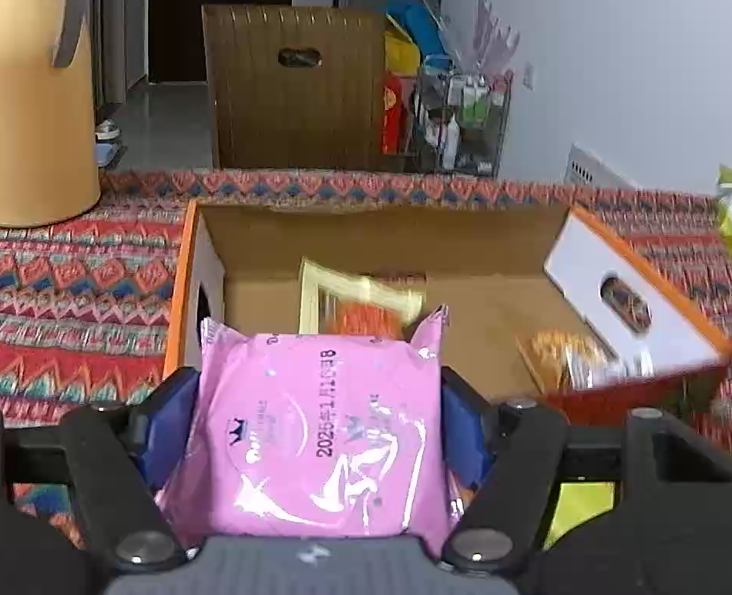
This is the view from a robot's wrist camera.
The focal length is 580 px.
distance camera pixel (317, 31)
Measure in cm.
It's roughly 109.8 centimetres from the lens.
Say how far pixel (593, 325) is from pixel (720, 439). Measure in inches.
Somewhere around 5.7 inches.
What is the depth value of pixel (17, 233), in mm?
About 477 millimetres from the camera.
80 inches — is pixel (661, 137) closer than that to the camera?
Yep.
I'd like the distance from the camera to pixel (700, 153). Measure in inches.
Its depth is about 41.4 inches.
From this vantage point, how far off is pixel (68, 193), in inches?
Somewhere near 19.8 inches.
